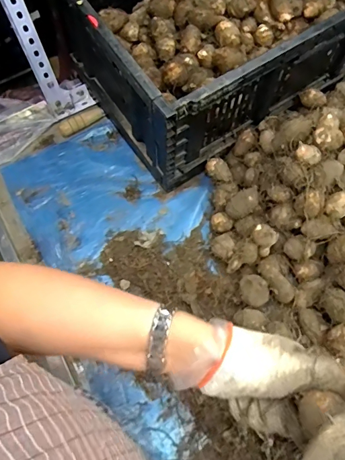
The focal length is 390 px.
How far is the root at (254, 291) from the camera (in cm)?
56.8
